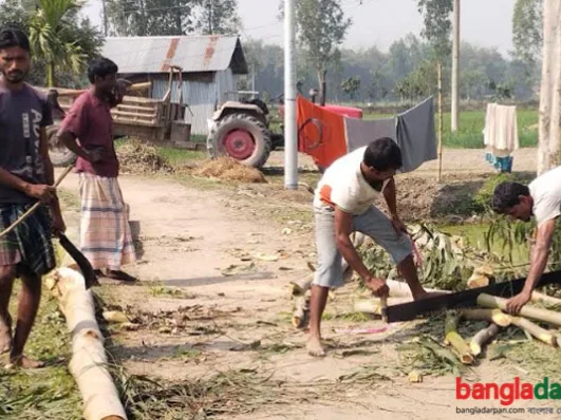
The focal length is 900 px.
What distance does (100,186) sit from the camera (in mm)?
7662

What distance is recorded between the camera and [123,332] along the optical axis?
20.6 feet

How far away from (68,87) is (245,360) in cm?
2582

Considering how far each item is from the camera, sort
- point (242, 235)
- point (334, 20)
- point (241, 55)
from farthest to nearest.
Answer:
point (334, 20), point (241, 55), point (242, 235)

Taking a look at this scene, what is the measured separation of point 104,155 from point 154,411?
3.41 meters

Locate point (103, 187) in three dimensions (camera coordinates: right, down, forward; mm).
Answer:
(-1515, -194, 7674)

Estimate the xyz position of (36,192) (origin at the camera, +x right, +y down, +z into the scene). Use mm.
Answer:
(-1382, -99, 5093)

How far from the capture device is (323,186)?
590cm

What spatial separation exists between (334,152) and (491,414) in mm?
12568

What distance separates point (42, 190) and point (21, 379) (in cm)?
109

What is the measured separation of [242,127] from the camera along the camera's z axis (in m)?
18.1

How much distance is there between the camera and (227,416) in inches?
186

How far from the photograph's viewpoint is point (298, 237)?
34.3 ft

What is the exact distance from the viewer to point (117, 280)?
7891 mm

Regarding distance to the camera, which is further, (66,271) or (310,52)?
(310,52)

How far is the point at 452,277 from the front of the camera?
7154 millimetres

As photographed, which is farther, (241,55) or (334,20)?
(334,20)

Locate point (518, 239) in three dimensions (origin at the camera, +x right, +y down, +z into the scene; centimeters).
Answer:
(192, 23, 721)

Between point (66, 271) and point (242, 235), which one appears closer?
point (66, 271)

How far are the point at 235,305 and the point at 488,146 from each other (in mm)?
14071

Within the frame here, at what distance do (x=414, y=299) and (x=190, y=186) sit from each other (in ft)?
31.2

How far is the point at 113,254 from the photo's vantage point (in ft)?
25.4

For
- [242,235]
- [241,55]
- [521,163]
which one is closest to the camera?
[242,235]
